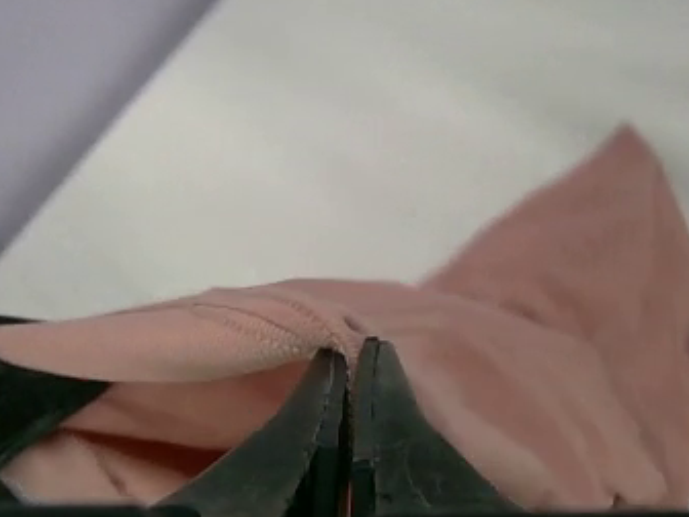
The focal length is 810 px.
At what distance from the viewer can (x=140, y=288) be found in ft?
2.06

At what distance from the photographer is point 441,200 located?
551 millimetres

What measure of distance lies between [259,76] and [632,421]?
40.6 cm

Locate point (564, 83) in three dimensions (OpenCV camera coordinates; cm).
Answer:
(15.2, -12.1, 55.0)

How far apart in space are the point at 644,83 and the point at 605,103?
2.8cm

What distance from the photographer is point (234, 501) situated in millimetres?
80

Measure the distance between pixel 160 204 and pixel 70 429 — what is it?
444 millimetres

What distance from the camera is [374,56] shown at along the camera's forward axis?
2.067 ft

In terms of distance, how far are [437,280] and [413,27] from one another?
23.6 centimetres

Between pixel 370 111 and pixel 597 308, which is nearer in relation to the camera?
pixel 597 308

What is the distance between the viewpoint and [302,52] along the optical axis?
2.176ft

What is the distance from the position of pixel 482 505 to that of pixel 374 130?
536 millimetres

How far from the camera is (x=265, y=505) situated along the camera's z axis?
78 millimetres

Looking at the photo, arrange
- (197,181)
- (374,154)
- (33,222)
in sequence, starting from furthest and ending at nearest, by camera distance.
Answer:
(33,222) > (197,181) > (374,154)

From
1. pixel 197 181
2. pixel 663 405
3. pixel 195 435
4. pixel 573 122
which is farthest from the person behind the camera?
pixel 197 181

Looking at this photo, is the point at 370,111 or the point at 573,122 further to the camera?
the point at 370,111

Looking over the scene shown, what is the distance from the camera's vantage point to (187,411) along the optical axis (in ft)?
0.71

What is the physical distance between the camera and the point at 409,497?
3.12 inches

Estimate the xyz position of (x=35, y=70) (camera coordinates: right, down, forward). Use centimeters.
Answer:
(-25.1, -15.3, 67.2)

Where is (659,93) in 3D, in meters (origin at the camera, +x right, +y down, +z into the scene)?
(0.205, -0.108, 0.517)

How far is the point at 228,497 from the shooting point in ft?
0.27

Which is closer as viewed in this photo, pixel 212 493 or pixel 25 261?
pixel 212 493

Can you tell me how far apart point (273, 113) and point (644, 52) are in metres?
0.28
